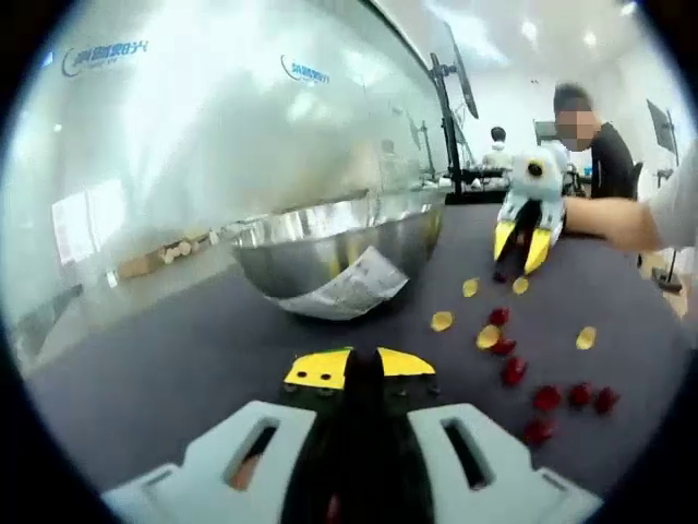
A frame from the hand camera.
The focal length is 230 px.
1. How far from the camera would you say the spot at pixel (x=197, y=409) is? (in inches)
~4.2 in.
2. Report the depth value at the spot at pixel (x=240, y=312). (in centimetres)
~25.2 cm.
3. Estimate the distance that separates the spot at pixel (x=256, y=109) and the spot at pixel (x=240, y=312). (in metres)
~0.529 m.
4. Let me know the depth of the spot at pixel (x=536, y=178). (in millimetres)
~226 mm.
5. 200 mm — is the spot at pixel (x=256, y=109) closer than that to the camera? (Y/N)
N.
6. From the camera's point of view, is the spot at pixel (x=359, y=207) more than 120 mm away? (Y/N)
Y.
